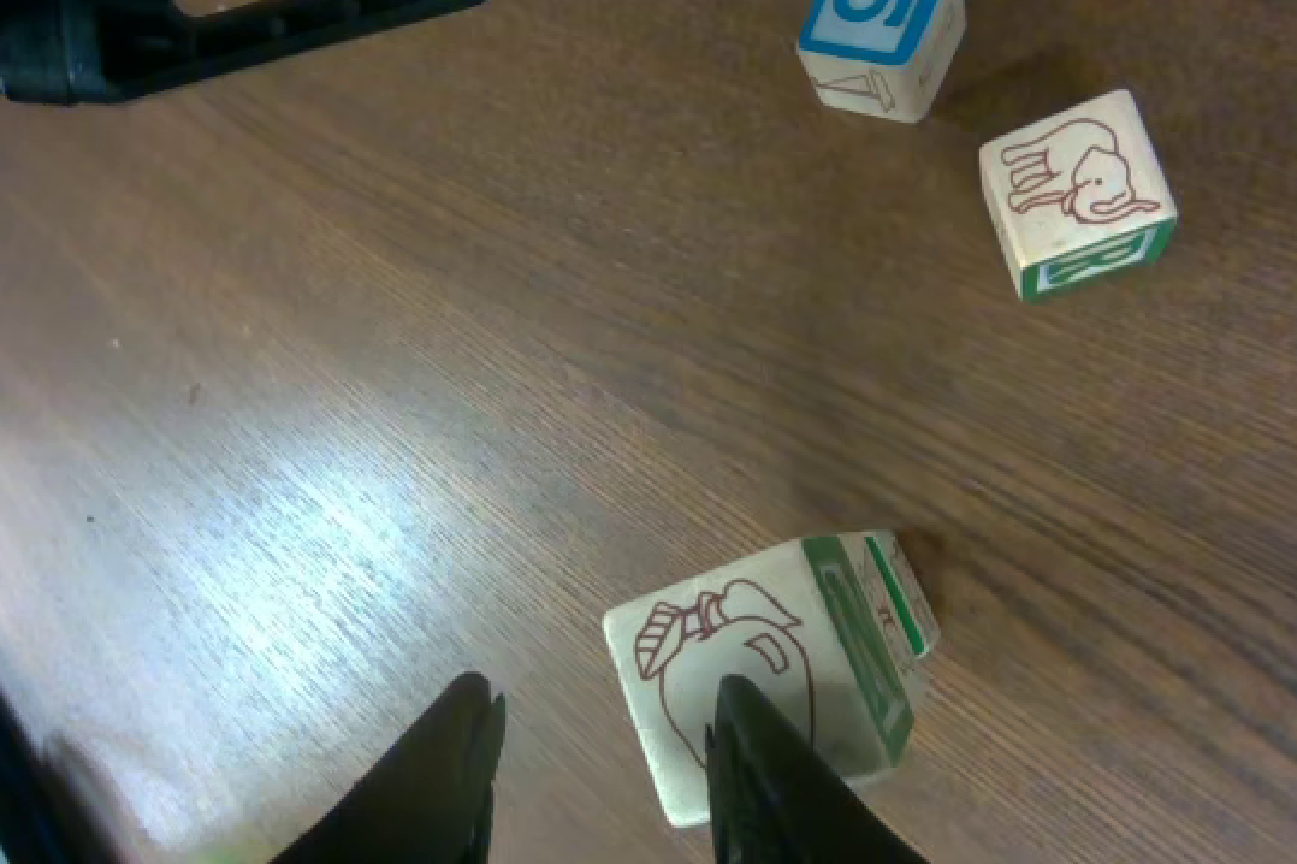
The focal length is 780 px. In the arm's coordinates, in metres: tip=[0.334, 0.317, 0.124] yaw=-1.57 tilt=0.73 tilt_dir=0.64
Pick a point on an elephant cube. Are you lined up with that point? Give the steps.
Elephant cube: pixel (1079, 200)
Spot straight below the gripper: (632, 700)
Offset right in the image ~ 0.062 m
Offset up in the image ~ 0.093 m
Image right, in the arm's axes = (cos(yaw), sin(yaw)) = (cos(-1.57), sin(-1.57)) = (0.001, -1.000)
Image up, in the arm's axes = (-sin(yaw), cos(yaw)) = (1.000, 0.001)
Move = offset right * image right + offset up * image up = 0.062 * (0.001, -1.000) + 0.093 * (1.000, 0.001) = (0.093, -0.062) m
Goal = tip + move = (0.334, 0.317) + (0.093, -0.062) = (0.427, 0.255) m
Distance to move = sqrt(0.093**2 + (-0.062)**2) = 0.112 m
Lined up (within 0.02 m)? 0.112 >= 0.02, so no
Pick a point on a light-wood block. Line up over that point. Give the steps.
Light-wood block: pixel (807, 619)
Spot straight below the gripper: (632, 700)
Offset right in the image ~ 0.023 m
Offset up in the image ~ 0.011 m
Image right, in the arm's axes = (cos(yaw), sin(yaw)) = (cos(-1.57), sin(-1.57)) = (0.001, -1.000)
Image up, in the arm's axes = (-sin(yaw), cos(yaw)) = (1.000, 0.001)
Move = offset right * image right + offset up * image up = 0.023 * (0.001, -1.000) + 0.011 * (1.000, 0.001) = (0.011, -0.023) m
Goal = tip + move = (0.334, 0.317) + (0.011, -0.023) = (0.345, 0.294) m
Distance to move = sqrt(0.011**2 + (-0.023)**2) = 0.025 m
Lined up to begin with (within 0.02 m)? 0.025 >= 0.02, so no
